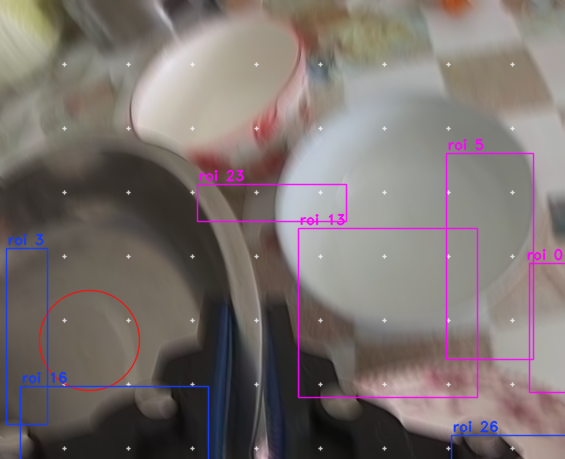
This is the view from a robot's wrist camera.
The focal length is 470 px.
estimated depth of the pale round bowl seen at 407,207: 23 centimeters.
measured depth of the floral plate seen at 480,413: 17 centimeters.
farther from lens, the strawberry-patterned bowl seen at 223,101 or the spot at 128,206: The strawberry-patterned bowl seen at 223,101.
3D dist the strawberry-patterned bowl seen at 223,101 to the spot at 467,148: 18 centimeters.
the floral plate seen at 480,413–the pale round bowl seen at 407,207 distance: 11 centimeters.
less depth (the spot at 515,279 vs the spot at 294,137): The spot at 515,279.
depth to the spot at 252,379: 11 centimeters.
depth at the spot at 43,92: 46 centimeters.
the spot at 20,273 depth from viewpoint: 20 centimeters.
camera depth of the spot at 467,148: 21 centimeters.
